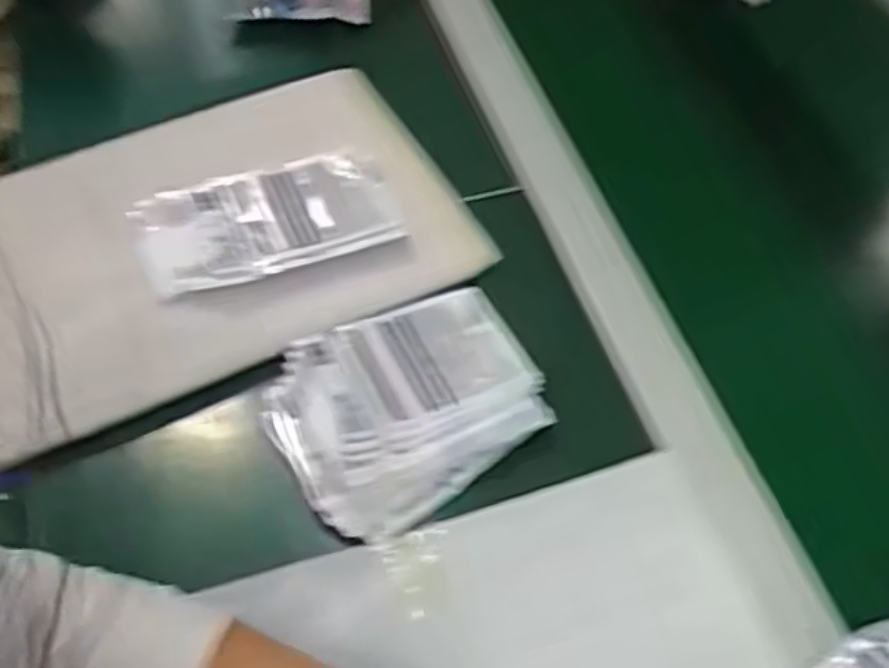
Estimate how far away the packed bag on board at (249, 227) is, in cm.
67.4
